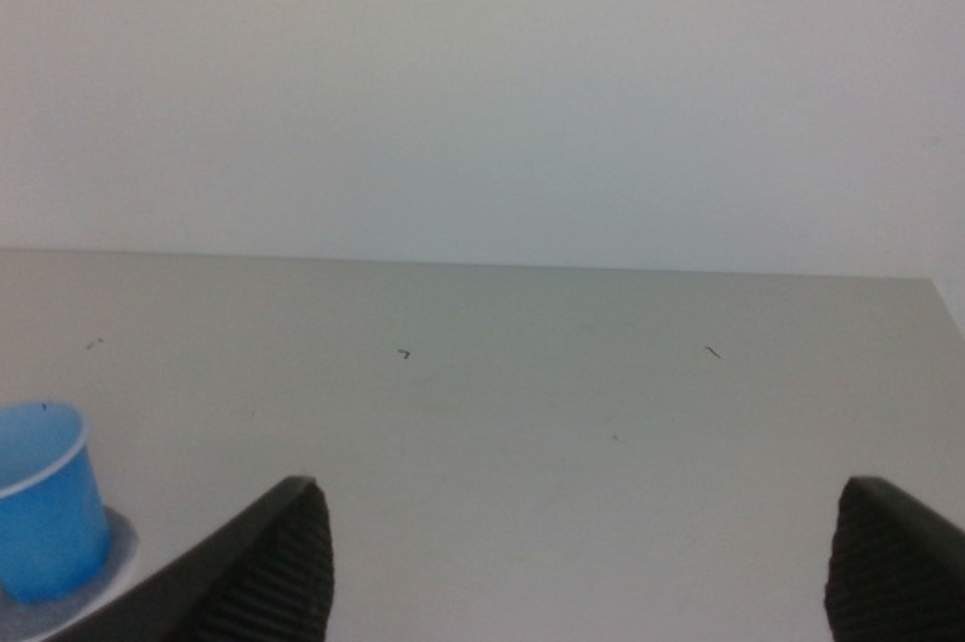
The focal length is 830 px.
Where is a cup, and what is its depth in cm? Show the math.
Pixel: (26, 499)
Edges: (2, 409), (48, 601)
Apparent span = √((48 - 2)² + (601 - 409)²) = 197 px
Real span ≈ 9.1 cm
Distance = focal length × real span / apparent span = 830 × 9.1 / 197 = 38.3 cm
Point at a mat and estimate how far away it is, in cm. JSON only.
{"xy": [116, 539], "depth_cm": 41.2}
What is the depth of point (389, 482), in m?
0.444
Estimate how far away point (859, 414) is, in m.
0.490
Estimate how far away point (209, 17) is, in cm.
59.4
